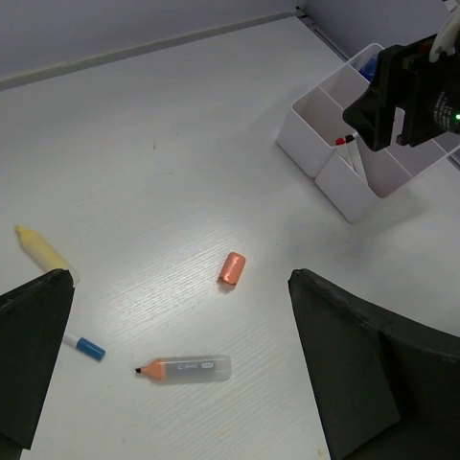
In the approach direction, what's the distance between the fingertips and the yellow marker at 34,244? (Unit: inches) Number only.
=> 7.2
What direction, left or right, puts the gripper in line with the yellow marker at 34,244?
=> left
